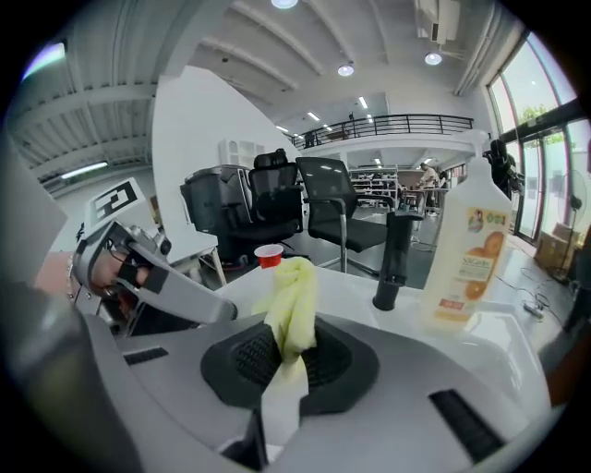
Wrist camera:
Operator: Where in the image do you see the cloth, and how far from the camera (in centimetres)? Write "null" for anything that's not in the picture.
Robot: (290, 318), 8.3 cm
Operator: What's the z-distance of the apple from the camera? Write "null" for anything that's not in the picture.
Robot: null
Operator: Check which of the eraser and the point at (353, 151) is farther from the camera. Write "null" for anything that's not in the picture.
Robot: null
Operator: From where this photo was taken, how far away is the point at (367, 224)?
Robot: 92.6 cm
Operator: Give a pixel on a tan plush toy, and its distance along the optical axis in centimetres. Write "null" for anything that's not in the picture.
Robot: null
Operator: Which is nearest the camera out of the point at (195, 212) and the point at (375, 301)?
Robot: the point at (375, 301)
